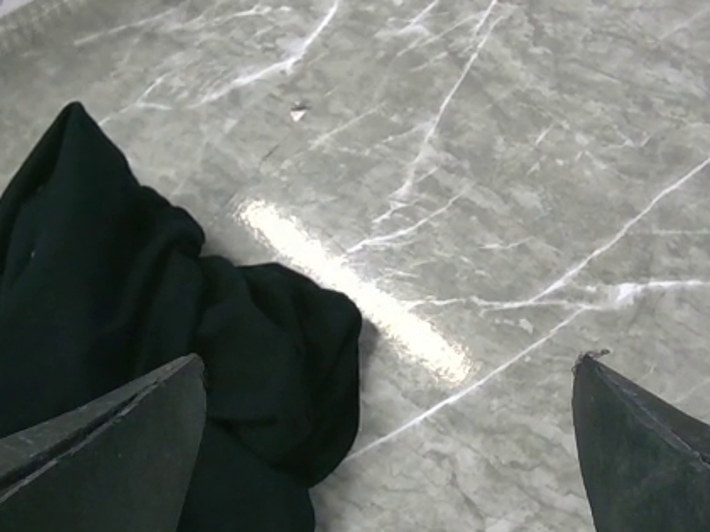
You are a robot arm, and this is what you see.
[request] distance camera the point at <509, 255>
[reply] 37.1 cm
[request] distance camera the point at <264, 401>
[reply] 31.3 cm
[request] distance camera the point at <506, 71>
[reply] 41.1 cm
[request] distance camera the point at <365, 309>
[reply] 38.4 cm
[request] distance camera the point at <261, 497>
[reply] 31.6 cm
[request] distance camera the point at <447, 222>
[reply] 38.8 cm
